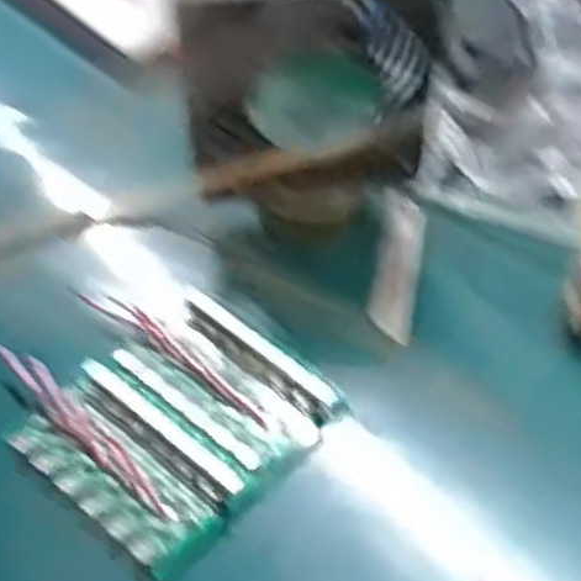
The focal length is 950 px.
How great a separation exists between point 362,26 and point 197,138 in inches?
3.67

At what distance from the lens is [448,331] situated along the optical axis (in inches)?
19.57

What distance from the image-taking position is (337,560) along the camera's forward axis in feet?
1.358

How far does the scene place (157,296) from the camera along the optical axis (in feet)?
1.615

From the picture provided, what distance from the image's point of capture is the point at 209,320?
484 millimetres

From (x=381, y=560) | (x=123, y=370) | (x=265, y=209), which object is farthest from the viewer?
(x=265, y=209)

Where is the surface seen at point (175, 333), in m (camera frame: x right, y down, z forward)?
(-0.056, 0.022, 0.478)

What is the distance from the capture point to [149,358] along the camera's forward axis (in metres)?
0.469

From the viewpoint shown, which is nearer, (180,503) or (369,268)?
(180,503)

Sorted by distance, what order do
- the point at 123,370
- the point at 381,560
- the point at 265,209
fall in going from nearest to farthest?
the point at 381,560 → the point at 123,370 → the point at 265,209

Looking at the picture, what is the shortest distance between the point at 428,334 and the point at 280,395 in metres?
0.091

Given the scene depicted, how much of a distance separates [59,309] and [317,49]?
0.175 m

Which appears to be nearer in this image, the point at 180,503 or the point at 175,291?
the point at 180,503

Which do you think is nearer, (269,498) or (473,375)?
(269,498)

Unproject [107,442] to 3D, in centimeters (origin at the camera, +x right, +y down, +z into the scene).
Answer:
(-8.3, 6.9, 43.7)

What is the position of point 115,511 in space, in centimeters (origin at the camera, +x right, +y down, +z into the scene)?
(-7.8, 9.8, 42.1)

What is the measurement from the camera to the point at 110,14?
620mm

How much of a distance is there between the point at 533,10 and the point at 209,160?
0.245 metres

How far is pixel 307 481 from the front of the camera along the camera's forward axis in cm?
42.9

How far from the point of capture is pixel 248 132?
463 millimetres

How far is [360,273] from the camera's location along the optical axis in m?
0.515

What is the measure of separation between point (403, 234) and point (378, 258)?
22 millimetres

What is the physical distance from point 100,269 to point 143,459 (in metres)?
0.115
